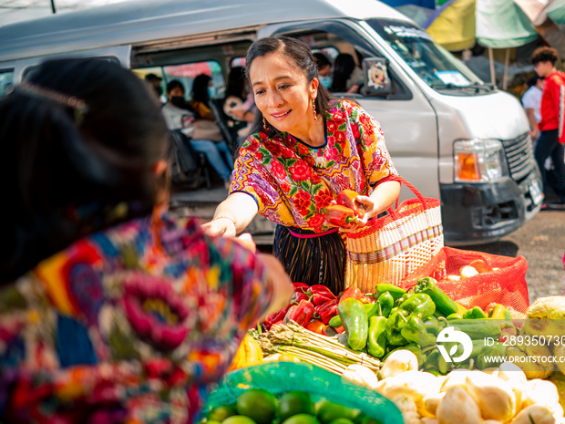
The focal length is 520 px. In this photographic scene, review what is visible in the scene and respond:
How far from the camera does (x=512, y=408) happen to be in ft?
5.01

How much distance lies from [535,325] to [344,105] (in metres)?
1.30

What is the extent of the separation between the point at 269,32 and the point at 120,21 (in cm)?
202

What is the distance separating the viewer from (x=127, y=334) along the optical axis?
0.84 metres

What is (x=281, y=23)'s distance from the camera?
201 inches

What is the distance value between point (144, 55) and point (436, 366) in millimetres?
5625

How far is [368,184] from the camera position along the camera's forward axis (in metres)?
2.59

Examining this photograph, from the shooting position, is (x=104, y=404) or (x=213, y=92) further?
(x=213, y=92)

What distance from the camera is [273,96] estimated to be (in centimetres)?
234

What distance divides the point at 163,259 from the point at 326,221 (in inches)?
61.5

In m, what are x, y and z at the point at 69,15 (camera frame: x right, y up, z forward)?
(-2.68, 2.47, 6.47)

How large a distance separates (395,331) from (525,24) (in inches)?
424

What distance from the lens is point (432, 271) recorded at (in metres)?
2.48

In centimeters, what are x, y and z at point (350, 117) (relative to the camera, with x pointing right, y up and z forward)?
(33, 46, 253)

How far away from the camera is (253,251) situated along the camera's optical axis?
1.37 m

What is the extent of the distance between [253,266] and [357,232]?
1315 millimetres

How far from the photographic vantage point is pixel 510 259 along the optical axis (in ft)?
8.21

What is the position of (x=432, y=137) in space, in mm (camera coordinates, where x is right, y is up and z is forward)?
(1405, 701, 4875)

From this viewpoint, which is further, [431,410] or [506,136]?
[506,136]

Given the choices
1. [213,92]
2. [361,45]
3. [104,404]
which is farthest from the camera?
[213,92]

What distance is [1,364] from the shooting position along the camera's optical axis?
78cm

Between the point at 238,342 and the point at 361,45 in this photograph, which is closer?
the point at 238,342

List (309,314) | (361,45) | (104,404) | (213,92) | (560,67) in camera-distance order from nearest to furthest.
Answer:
(104,404) → (309,314) → (361,45) → (213,92) → (560,67)
